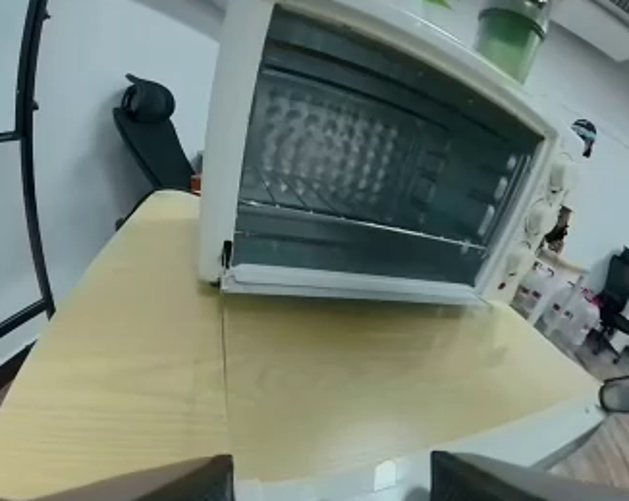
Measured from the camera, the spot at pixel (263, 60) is 22.6 centimetres away.
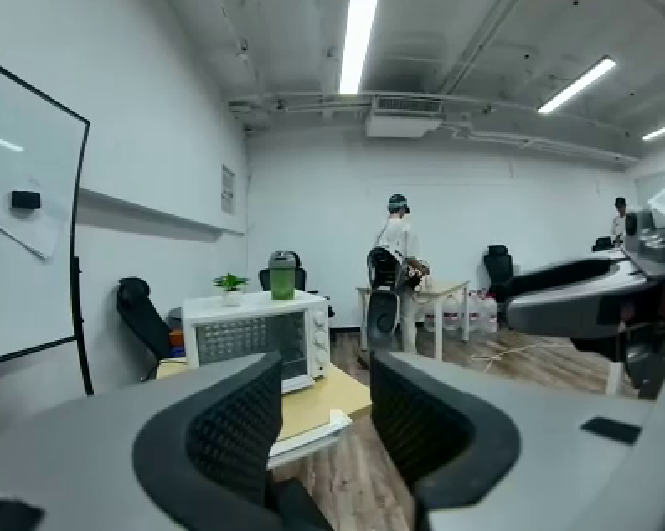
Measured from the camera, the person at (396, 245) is 215.4 centimetres away.
